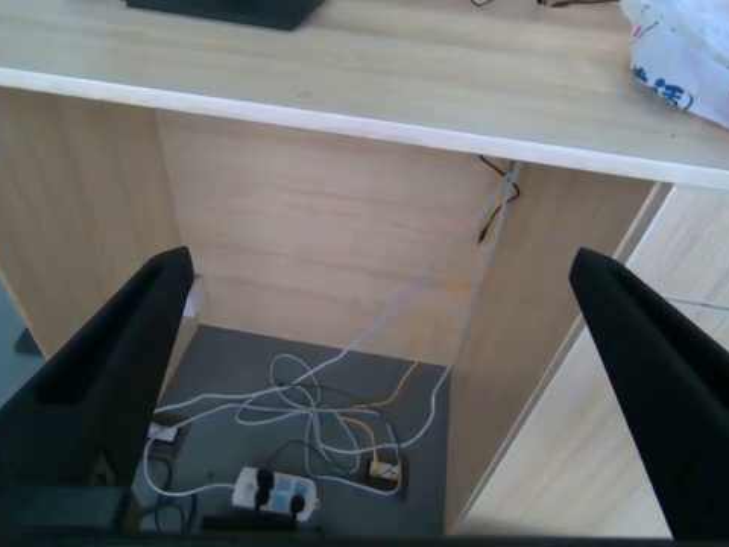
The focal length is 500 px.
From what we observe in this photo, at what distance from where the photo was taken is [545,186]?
763 mm

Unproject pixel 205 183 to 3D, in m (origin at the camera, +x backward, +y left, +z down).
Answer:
(-1.041, 0.336, -0.191)

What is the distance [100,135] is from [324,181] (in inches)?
16.06

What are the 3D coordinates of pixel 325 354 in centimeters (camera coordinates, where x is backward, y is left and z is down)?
(-132.3, 10.4, 21.7)

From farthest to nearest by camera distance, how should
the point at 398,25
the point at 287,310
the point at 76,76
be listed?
1. the point at 287,310
2. the point at 398,25
3. the point at 76,76

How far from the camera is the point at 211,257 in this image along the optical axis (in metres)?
1.19

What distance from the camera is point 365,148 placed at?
3.095 ft

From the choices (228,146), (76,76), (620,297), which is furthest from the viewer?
(228,146)

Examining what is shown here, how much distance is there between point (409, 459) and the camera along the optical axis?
3.779 feet

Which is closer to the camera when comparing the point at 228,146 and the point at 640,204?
the point at 640,204

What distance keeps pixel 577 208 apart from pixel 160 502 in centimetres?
101.7

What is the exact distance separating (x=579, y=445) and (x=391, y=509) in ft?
1.72

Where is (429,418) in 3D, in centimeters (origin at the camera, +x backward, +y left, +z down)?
(-122.1, -15.8, 35.7)

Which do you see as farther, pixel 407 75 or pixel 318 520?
pixel 318 520

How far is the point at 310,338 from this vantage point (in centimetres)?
134.3

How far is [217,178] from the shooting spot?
40.47 inches

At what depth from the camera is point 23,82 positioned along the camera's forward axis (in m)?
0.45

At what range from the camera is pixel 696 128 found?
46.6cm

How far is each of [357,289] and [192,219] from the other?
415 millimetres

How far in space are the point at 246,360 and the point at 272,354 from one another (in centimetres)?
7.0

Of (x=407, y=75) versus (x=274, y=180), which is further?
(x=274, y=180)

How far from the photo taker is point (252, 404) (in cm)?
122.8

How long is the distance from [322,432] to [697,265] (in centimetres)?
91.0
